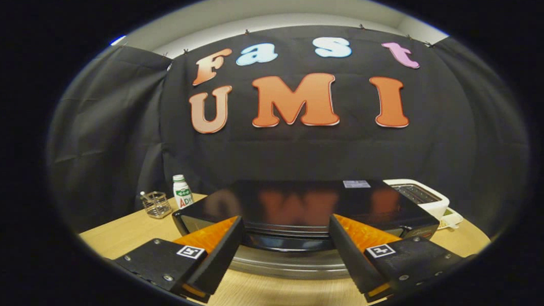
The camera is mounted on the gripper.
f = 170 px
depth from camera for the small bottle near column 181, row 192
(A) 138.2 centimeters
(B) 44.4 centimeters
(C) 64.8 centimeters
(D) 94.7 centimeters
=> B
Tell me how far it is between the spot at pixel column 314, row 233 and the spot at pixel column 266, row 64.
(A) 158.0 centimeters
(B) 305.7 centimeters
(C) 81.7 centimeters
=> C
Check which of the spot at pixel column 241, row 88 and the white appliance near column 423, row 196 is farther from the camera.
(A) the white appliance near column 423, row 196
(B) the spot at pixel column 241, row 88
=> B
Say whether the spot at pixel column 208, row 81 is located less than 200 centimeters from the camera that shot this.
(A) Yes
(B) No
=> A
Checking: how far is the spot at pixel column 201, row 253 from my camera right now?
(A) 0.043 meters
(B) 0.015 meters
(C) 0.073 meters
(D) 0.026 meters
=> C
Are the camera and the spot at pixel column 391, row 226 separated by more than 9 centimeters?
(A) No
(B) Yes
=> B
